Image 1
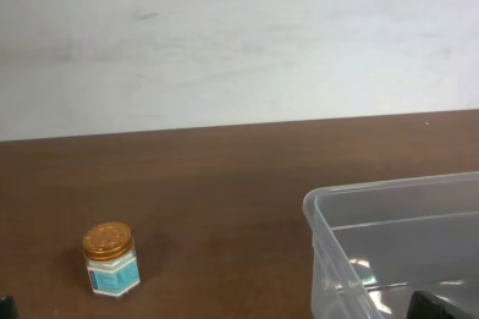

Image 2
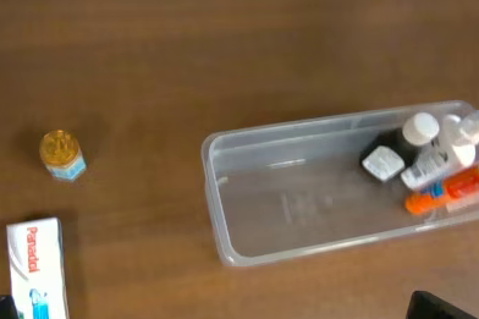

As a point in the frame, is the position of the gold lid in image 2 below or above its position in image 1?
Above
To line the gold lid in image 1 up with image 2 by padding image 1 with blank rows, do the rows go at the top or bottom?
Bottom
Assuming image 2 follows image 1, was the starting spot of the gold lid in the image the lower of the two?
Yes
